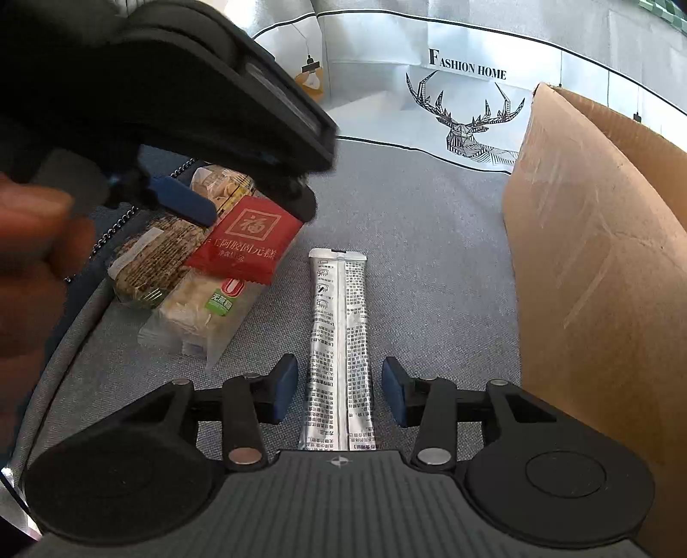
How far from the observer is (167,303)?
6.69 inches

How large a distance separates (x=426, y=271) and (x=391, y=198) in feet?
0.300

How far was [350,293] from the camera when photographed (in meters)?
0.184

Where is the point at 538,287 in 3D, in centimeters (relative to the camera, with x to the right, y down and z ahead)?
(12.1, 0.0, 16.9)

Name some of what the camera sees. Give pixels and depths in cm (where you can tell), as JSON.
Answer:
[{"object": "clear-wrapped cracker pack", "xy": [202, 317]}, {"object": "grey sofa seat", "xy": [429, 240], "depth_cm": 24.1}, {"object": "open cardboard box", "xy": [601, 240], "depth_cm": 10.1}, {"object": "silver foil stick pack", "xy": [339, 343], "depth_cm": 15.2}]

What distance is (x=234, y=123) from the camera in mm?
81

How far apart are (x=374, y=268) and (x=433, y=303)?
0.048 meters

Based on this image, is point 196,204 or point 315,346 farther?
point 196,204

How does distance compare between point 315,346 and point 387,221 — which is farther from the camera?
point 387,221

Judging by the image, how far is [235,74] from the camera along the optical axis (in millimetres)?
65

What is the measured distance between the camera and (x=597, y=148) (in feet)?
0.336

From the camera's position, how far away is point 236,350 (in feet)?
0.594

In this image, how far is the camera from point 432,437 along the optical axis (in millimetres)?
64

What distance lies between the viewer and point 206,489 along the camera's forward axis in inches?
1.78

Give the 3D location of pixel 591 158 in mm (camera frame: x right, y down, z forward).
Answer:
(120, -62, 108)

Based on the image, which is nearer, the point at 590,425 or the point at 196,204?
the point at 590,425

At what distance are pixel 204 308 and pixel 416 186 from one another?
0.220 meters
